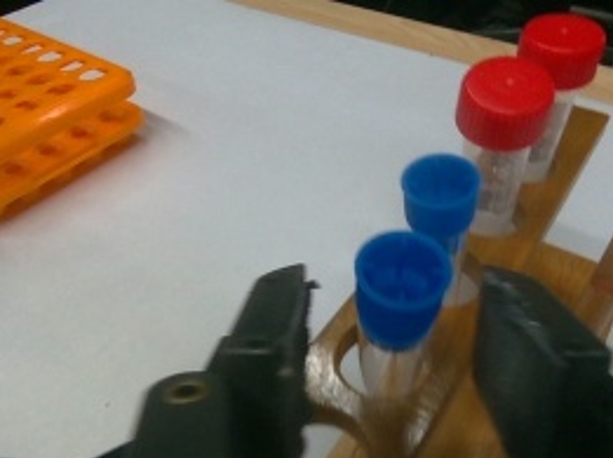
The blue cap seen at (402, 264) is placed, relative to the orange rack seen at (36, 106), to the right in this shot.
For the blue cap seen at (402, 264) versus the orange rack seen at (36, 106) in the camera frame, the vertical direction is down.
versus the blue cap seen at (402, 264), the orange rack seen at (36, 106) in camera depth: farther
